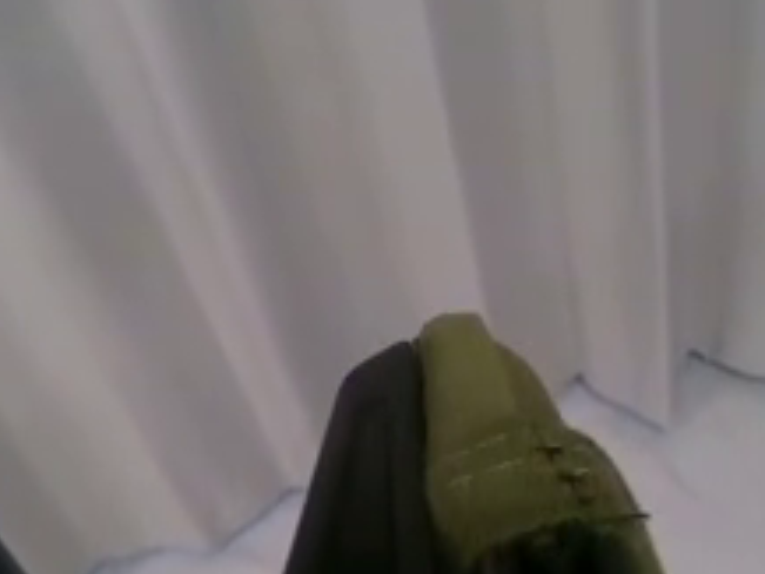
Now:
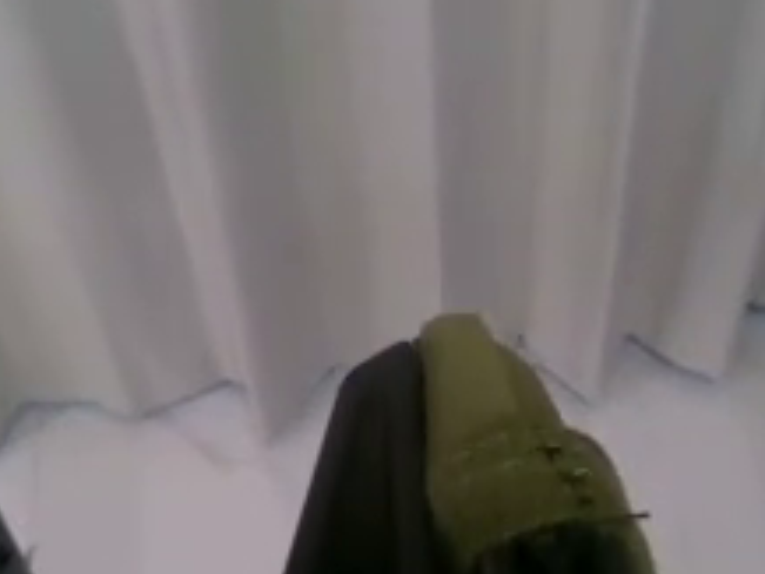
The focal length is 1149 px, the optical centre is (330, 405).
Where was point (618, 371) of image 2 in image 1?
[687, 392]
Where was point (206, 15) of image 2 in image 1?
[214, 145]
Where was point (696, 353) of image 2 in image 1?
[764, 360]
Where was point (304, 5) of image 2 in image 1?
[309, 111]
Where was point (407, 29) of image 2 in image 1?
[419, 113]
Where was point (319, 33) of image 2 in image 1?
[328, 136]
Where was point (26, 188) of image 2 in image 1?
[60, 356]
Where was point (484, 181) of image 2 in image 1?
[523, 244]
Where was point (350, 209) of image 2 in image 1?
[391, 302]
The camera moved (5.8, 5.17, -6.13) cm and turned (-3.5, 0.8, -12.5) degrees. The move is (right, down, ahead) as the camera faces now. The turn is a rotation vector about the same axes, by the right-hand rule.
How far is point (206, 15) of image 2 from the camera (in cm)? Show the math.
Same point in image 1: (214, 145)
Lens distortion: small
Corrected for the turn = (214, 145) rotated by (3.5, -0.8, 12.5) degrees = (264, 49)
Parallax in x = 264 − 206 = 58 px
Pixels from centre = 264 − 330 = -66 px
Depth = (focal length × move right − pixels from centre × move ahead) ÷ parallax = (1149 × 5.8 − (-66) × (-6.13)) ÷ 58 = (6664.2 − 404.58) ÷ 58 = 6259.62 ÷ 58 = 107.9 cm
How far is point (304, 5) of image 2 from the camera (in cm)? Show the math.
Same point in image 1: (309, 111)
Lens distortion: small
Corrected for the turn = (309, 111) rotated by (3.5, -0.8, 12.5) degrees = (366, 36)
Parallax in x = 366 − 304 = 62 px
Pixels from centre = 366 − 330 = 36 px
Depth = (focal length × move right − pixels from centre × move ahead) ÷ parallax = (1149 × 5.8 − 36 × (-6.13)) ÷ 62 = (6664.2 − (-220.68)) ÷ 62 = 6884.88 ÷ 62 = 111.0 cm
